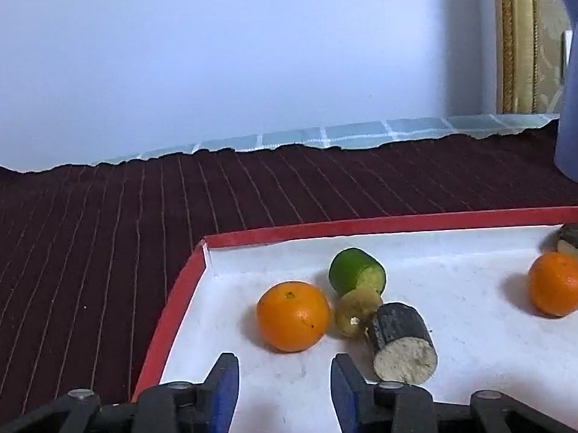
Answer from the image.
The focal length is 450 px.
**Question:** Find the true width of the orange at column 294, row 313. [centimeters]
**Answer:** 4.1 centimeters.

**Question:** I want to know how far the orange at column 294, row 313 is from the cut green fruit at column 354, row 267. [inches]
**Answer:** 2.1 inches.

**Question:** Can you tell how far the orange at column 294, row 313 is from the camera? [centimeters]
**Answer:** 24.4 centimeters.

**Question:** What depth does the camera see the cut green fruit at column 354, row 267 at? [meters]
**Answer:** 0.273 meters.

